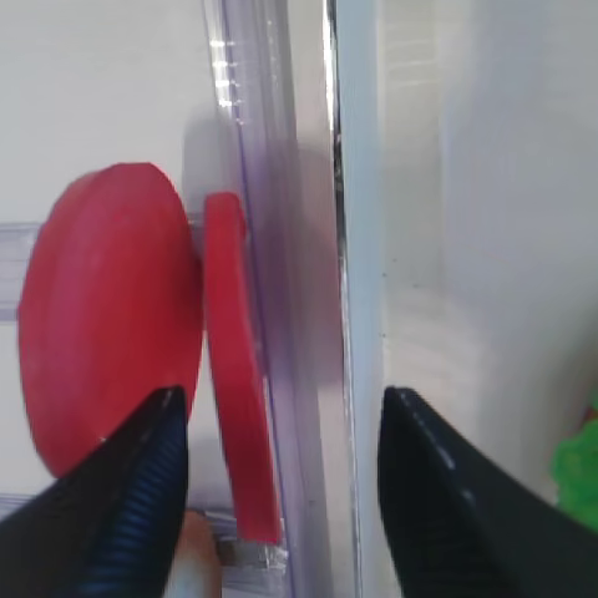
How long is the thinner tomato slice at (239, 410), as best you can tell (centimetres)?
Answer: 7.7 cm or so.
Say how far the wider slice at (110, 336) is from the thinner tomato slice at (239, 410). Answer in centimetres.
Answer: Approximately 3.3 cm.
